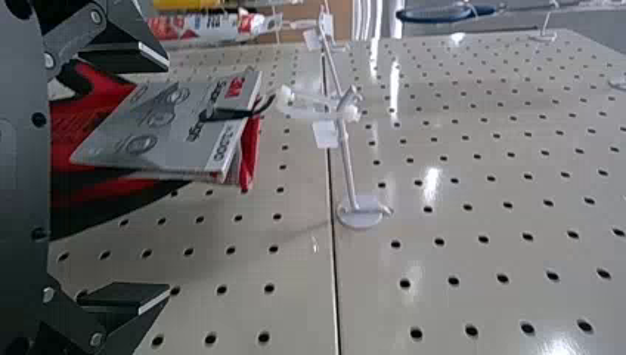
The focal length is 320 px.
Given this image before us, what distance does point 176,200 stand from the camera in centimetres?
24.8

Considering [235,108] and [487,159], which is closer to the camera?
[235,108]

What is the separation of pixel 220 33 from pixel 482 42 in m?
0.383

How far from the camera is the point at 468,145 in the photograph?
0.278 meters

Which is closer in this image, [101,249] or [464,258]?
[464,258]

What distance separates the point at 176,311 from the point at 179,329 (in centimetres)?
1.1

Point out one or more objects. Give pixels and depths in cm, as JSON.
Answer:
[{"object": "white hook", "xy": [347, 163], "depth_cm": 19.5}]

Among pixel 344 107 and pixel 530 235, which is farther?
pixel 530 235

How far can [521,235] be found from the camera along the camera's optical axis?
203 millimetres

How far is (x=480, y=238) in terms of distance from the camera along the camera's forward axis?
0.208 metres

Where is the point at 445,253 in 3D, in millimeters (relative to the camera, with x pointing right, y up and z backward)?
(79, -48, -199)

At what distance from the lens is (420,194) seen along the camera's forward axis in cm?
23.8

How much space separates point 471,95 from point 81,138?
0.349 metres

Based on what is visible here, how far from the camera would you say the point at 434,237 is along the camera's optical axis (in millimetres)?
208

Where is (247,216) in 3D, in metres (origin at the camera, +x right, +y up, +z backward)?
(-0.051, -0.030, -0.234)

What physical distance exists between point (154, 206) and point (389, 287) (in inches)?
7.16

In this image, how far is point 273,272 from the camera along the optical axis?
0.650 feet

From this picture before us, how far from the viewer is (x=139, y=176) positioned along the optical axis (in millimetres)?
156
